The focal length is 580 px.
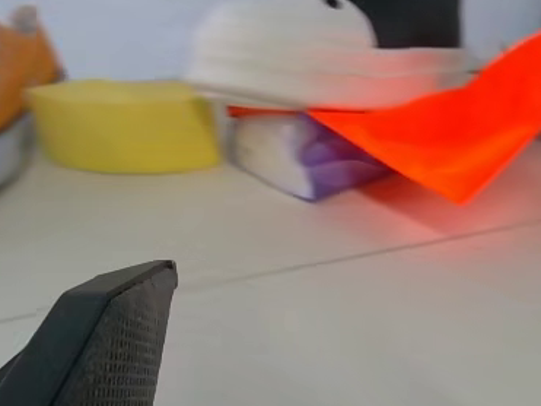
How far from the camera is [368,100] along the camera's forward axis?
0.371 m

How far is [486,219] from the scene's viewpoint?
1.052ft

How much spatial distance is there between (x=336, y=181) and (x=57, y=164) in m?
0.210

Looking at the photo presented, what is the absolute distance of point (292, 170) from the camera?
1.186 feet

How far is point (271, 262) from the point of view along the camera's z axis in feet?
0.969

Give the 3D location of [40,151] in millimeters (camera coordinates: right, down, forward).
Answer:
(-174, -39, 455)

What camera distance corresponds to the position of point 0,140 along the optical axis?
1.280 feet

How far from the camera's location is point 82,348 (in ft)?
0.223

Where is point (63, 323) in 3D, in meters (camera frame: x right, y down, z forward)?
(-0.025, 0.015, 0.072)

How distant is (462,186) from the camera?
0.918 ft

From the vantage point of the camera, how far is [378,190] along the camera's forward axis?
36.4 cm

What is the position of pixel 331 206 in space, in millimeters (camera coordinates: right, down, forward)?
(38, 2, 350)

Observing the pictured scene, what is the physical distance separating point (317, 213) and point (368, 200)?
34 millimetres

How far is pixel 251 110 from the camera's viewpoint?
371mm

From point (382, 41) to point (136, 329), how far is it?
1.117 feet
